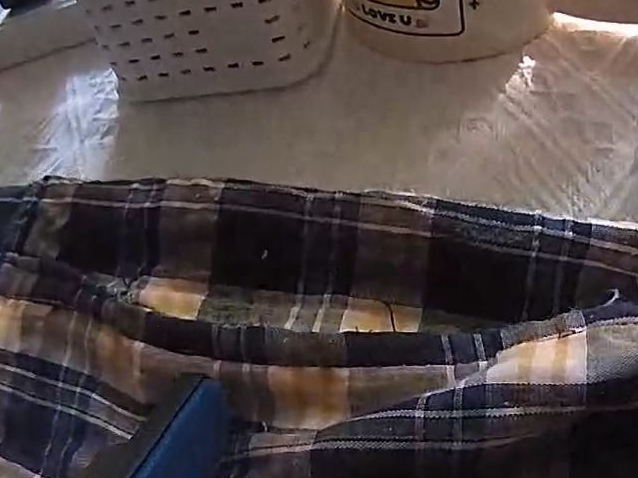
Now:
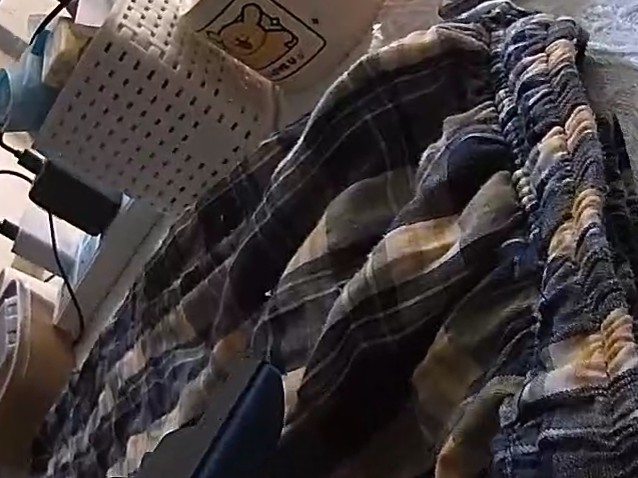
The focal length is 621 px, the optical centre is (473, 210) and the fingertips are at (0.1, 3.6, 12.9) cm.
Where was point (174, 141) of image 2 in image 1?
[194, 3]
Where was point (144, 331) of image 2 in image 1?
[37, 299]
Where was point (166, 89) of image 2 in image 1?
out of view
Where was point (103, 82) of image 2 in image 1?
out of view
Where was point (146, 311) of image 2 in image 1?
[55, 269]
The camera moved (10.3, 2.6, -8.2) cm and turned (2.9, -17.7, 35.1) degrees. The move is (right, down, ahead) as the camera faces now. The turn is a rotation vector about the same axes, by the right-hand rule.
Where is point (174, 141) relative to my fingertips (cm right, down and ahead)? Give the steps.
Same point in image 1: (194, 3)
Lens distortion: noticeable, but triangulation still works here
With the camera's turn undone = (194, 3) rotated by (-2.9, 17.7, -35.1) degrees = (344, 177)
Disparity in x = 344 - 174 = 170 px
Pixels from centre = 344 - 473 = -129 px
Depth = (focal length * move right - pixels from centre * move ahead) / disparity = (621 * 10.3 - (-129) * (-8.2)) / 170 = (6396.3 - 1057.8) / 170 = 5338.5 / 170 = 31.4 cm
Right of the camera: about -16.6 cm
Down from the camera: about -3.9 cm
From the fingertips = (right, down, depth) - fingertips = (-16.6, -3.9, 31.4) - (0.1, 3.6, 12.9) = (-16.7, -7.5, 18.5) cm
Would closing now pinch that exact spot? no
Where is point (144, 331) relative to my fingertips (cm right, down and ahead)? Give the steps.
Same point in image 1: (37, 299)
Lens distortion: noticeable, but triangulation still works here
With the camera's turn undone = (37, 299) rotated by (-2.9, 17.7, -35.1) degrees = (383, 473)
Disparity in x = 383 - 144 = 239 px
Pixels from centre = 383 - 473 = -90 px
Depth = (focal length * move right - pixels from centre * move ahead) / disparity = (621 * 10.3 - (-90) * (-8.2)) / 239 = (6396.3 - 738) / 239 = 5658.3 / 239 = 23.7 cm
Right of the camera: about -14.2 cm
Down from the camera: about 5.2 cm
From the fingertips = (right, down, depth) - fingertips = (-14.2, 5.2, 23.7) - (0.1, 3.6, 12.9) = (-14.3, 1.6, 10.8) cm
Would closing now pinch that exact spot? no
